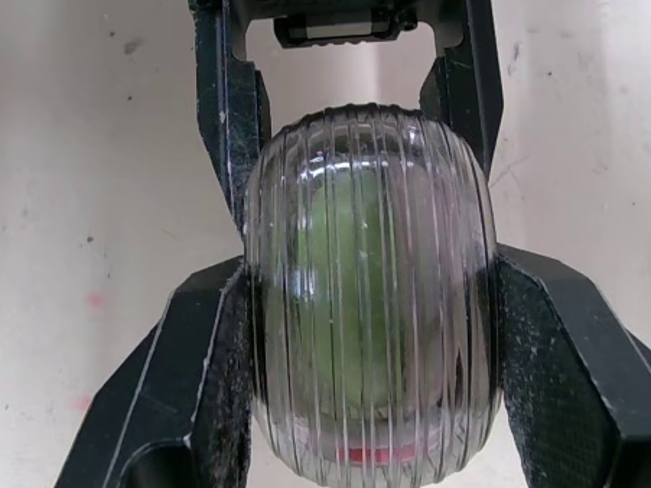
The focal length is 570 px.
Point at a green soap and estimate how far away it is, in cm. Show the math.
Position in the image: (348, 266)
Edge pixels: (337, 174), (354, 408)
Size in pixels = sqrt((354 - 337)**2 + (408 - 174)**2) = 235 px
Real size ~ 3.7 cm
Depth = focal length * real size / size in pixels = 570 * 3.7 / 235 = 9.0 cm
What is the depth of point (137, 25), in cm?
21.6
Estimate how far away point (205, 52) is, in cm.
12.9
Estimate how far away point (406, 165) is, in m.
0.092
